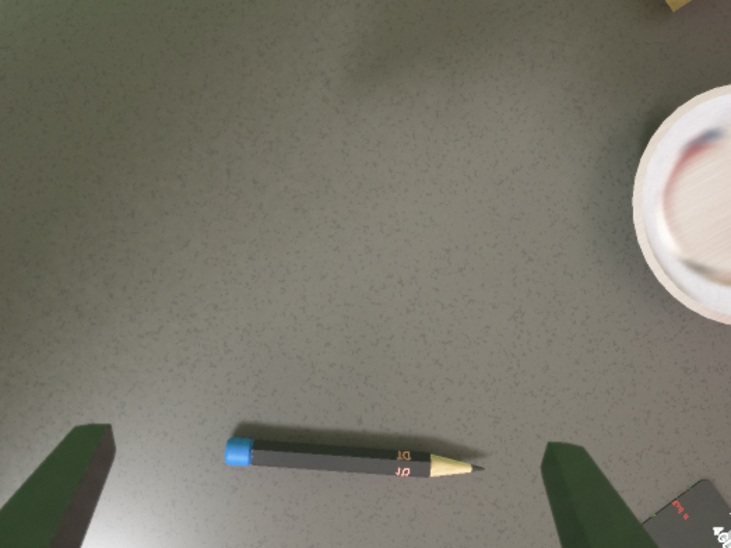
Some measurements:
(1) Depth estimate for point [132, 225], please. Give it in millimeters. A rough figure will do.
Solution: ~215 mm
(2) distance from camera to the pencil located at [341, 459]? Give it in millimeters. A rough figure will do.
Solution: ~216 mm
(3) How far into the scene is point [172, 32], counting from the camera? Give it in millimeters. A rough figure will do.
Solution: ~212 mm
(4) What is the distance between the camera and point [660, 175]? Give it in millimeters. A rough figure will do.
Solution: ~222 mm
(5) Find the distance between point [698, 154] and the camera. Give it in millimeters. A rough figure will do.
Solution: ~225 mm
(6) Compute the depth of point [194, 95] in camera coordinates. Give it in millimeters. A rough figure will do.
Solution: ~214 mm
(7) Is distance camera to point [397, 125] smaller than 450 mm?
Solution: Yes
